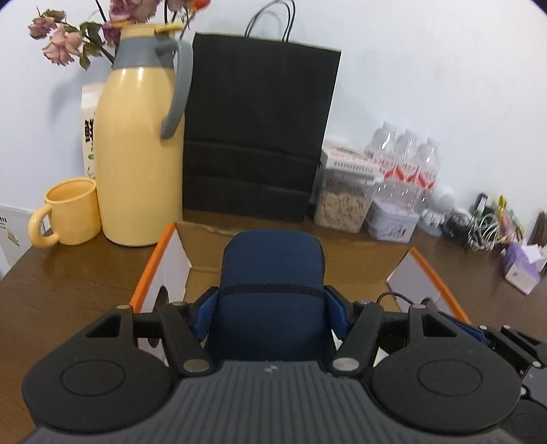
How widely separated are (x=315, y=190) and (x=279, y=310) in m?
0.408

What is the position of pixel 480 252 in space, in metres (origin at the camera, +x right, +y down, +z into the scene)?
(0.583, 0.067, 0.537)

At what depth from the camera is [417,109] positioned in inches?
19.07

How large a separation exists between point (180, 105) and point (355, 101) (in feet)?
1.276

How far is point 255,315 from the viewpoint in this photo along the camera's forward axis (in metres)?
0.120

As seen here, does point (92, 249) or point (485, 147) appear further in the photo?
point (485, 147)

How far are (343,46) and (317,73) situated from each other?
0.161 meters

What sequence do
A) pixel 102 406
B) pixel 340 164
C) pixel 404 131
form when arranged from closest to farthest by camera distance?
pixel 102 406 → pixel 340 164 → pixel 404 131

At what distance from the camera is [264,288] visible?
128mm

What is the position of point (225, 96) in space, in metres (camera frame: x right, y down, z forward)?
(-0.079, -0.222, 0.387)

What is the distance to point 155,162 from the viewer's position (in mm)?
299

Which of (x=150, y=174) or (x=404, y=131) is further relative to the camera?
(x=404, y=131)

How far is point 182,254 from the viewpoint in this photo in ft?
0.975

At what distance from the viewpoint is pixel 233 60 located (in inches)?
14.08

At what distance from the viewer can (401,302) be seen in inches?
12.50

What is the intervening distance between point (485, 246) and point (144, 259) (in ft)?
2.740

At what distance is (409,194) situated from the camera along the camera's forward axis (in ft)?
1.763
